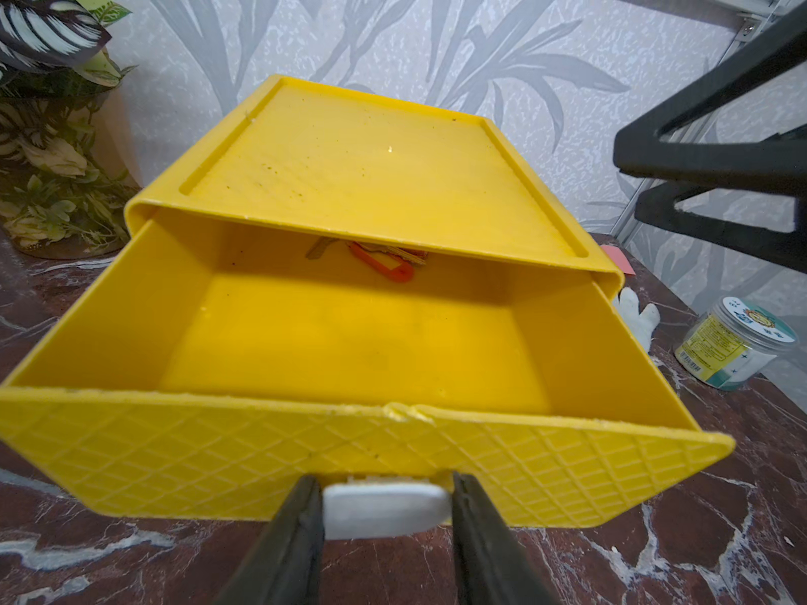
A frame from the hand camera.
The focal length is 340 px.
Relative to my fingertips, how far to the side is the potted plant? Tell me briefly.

Roughly 28.4 centimeters to the left for the potted plant.

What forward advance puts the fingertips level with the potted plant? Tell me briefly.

The potted plant is 24.2 centimeters ahead.

